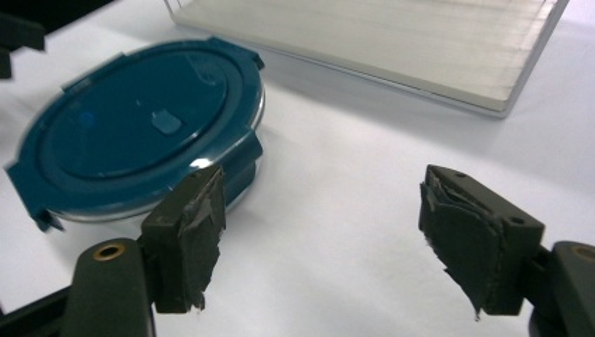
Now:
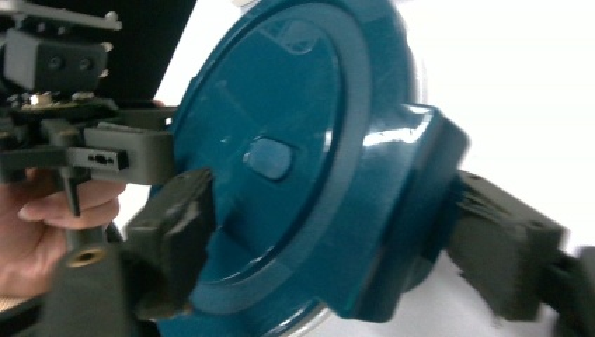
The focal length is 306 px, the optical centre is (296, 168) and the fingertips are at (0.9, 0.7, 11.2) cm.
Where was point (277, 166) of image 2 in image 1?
[169, 128]
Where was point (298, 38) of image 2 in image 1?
[208, 71]
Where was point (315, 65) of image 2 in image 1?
[213, 91]
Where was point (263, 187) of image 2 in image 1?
[153, 136]
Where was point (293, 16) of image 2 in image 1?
[213, 59]
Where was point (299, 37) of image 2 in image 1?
[209, 71]
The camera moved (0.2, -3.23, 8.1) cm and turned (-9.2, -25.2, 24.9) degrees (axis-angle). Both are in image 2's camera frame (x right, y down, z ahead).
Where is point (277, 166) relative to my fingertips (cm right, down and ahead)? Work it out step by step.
Same point in image 1: (169, 128)
Lens distortion: small
Corrected for the turn = (169, 128) rotated by (9.2, 25.2, -24.9) degrees = (291, 109)
Disparity in y = 109 − 166 = -57 px
Pixels from centre = 109 − 168 = -59 px
Depth = (focal length × move down − pixels from centre × move ahead) / disparity = (306 × (-3.23) − (-59) × 8.1) / (-57) = (-988.38 − (-477.9)) / (-57) = -510.48 / (-57) = 9.0 cm
Right of the camera = (x − centre x) × depth / focal length = (277 − 296) × 9.0 / 306 = -0.6 cm
Down from the camera = (y − centre y) × depth / focal length = (166 − 168) × 9.0 / 306 = -0.1 cm
Offset = (right, down, depth) − fingertips = (-0.6, -0.1, 9.0) − (0.9, 0.7, 11.2) = (-1.5, -0.8, -2.2) cm
If I closed now, would that point be between the fingertips? maybe
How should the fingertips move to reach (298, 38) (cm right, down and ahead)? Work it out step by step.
Same point in image 1: (208, 71)
Lens distortion: small
Corrected for the turn = (208, 71) rotated by (9.2, 25.2, -24.9) degrees = (297, 40)
Disparity in y = 40 − 38 = 2 px, too small to triangulate
Depth ≈ 9.8 cm
Right of the camera = (x − centre x) × depth / focal length = (298 − 296) × 9.8 / 306 = 0.1 cm
Down from the camera = (y − centre y) × depth / focal length = (38 − 168) × 9.8 / 306 = -4.2 cm
Offset = (right, down, depth) − fingertips = (0.1, -4.2, 9.8) − (0.9, 0.7, 11.2) = (-0.8, -4.9, -1.4) cm
If I closed now, would that point be between the fingertips? no
